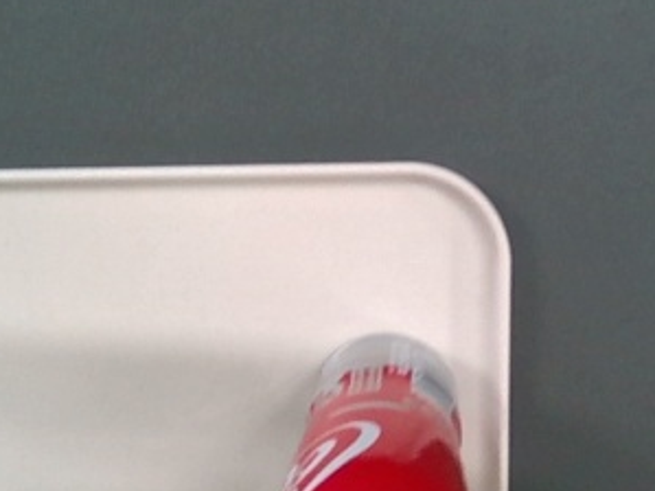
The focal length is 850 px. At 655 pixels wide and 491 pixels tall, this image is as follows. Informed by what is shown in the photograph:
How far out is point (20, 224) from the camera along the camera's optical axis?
0.306 meters

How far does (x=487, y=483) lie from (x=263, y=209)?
13.0 centimetres

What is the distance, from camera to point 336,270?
0.984ft

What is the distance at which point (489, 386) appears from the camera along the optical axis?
0.301 meters

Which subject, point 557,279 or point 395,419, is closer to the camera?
point 395,419

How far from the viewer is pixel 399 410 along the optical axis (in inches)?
9.25

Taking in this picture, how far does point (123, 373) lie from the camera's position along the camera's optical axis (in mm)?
312

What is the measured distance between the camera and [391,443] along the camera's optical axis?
0.209m

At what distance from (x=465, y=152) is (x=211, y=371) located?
0.393 feet

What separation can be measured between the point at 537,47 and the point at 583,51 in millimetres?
16

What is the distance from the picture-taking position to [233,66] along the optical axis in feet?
0.956

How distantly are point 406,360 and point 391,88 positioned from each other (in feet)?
0.302

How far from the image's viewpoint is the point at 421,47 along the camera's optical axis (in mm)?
286

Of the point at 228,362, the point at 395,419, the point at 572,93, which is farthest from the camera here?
the point at 228,362

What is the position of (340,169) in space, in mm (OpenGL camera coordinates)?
(5, 26, -293)

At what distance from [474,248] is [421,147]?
4.0 cm

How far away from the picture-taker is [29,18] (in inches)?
11.56

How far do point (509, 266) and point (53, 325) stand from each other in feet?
0.535

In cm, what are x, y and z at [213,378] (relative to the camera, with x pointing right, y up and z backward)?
(-4.0, -4.8, -30.9)

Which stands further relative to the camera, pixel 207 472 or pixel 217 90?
pixel 207 472

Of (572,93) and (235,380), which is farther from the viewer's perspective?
(235,380)

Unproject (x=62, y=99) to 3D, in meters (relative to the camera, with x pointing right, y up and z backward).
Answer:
(-0.088, 0.049, -0.298)

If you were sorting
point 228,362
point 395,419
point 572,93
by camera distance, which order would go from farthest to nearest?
point 228,362
point 572,93
point 395,419
